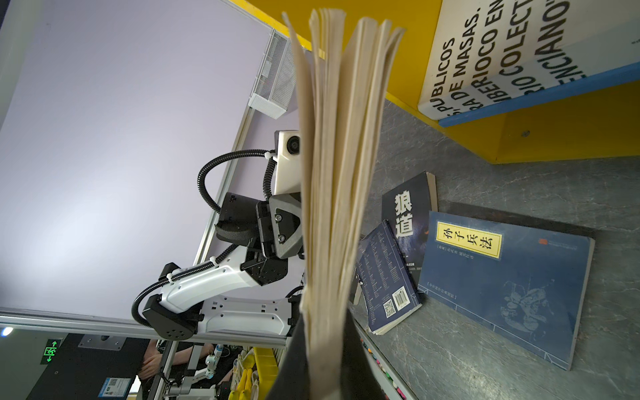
Say how far the black book seen at <408, 211> is from pixel <395, 43>. (Unit: centimeters)
43.9 centimeters
Is distance camera to the black book seen at <408, 211> smaller than 94 centimeters? Answer yes or no.
yes
How far from the camera would you say pixel <182, 263> is? (Unit: centimeters)
73.5 centimeters
Which is the far one, pixel <395, 43> or pixel <392, 309>?
pixel <392, 309>
